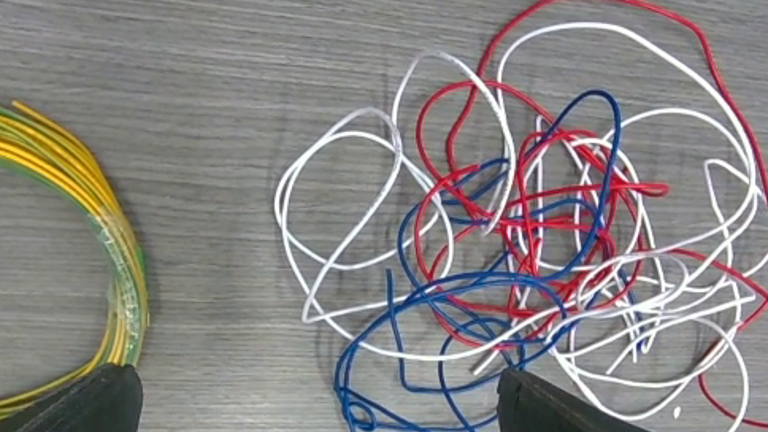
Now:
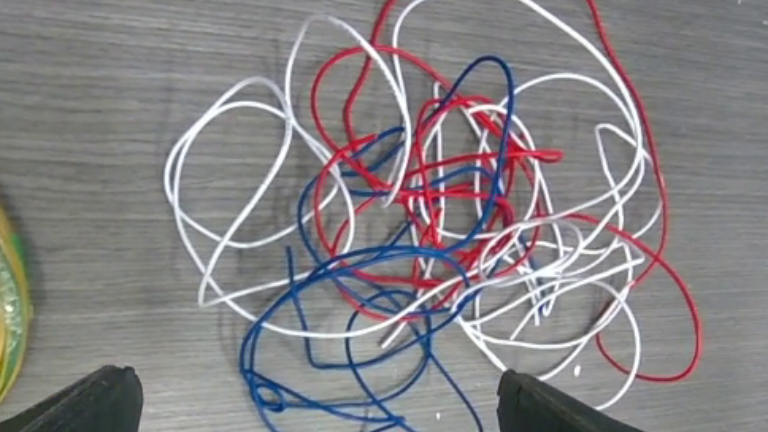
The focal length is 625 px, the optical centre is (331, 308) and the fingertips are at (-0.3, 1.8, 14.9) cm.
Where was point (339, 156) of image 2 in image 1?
[442, 184]
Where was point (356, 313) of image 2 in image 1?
[450, 338]
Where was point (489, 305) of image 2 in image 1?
[585, 339]
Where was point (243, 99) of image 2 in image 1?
[352, 129]
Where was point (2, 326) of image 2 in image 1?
[122, 331]
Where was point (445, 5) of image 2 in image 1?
[551, 42]
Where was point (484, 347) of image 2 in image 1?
[579, 380]
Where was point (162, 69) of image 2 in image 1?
[278, 100]
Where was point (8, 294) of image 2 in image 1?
[130, 302]
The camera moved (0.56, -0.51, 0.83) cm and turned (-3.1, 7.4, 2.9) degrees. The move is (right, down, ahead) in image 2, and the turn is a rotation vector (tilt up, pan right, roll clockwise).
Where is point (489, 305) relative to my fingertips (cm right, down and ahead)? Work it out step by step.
Same point in image 1: (585, 339)
Lens distortion: small
Corrected for the turn = (585, 339) rotated by (3.1, -7.4, -2.9) degrees = (495, 294)
Parallax in y = 294 − 305 = -11 px
Pixels from centre = 294 − 308 = -14 px
Depth = (focal length × move down − pixels from centre × move ahead) / parallax = (625 × (-0.51) − (-14) × 0.83) / (-11) = (-318.75 − (-11.62)) / (-11) = -307.13 / (-11) = 27.9 cm
Right of the camera = (x − centre x) × depth / focal length = (489 − 331) × 27.9 / 625 = 7.1 cm
Down from the camera = (y − centre y) × depth / focal length = (305 − 308) × 27.9 / 625 = -0.1 cm
Offset = (right, down, depth) − fingertips = (7.1, -0.1, 27.9) − (-0.3, 1.8, 14.9) = (7.4, -1.9, 13.0) cm
Between the fingers? no
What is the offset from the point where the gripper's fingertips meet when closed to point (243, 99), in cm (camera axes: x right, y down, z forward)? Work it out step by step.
Same point in image 1: (352, 129)
Lens distortion: small
Corrected for the turn = (352, 129) rotated by (3.1, -7.4, -2.9) degrees = (261, 92)
Parallax in x = 261 − 243 = 18 px
Pixels from centre = 261 − 331 = -70 px
Depth = (focal length × move right − pixels from centre × move ahead) / parallax = (625 × 0.56 − (-70) × 0.83) / 18 = (350 − (-58.1)) / 18 = 408.1 / 18 = 22.7 cm
Right of the camera = (x − centre x) × depth / focal length = (243 − 331) × 22.7 / 625 = -3.2 cm
Down from the camera = (y − centre y) × depth / focal length = (99 − 308) × 22.7 / 625 = -7.6 cm
Offset = (right, down, depth) − fingertips = (-3.2, -7.6, 22.7) − (-0.3, 1.8, 14.9) = (-2.9, -9.4, 7.8) cm
Between the fingers? no
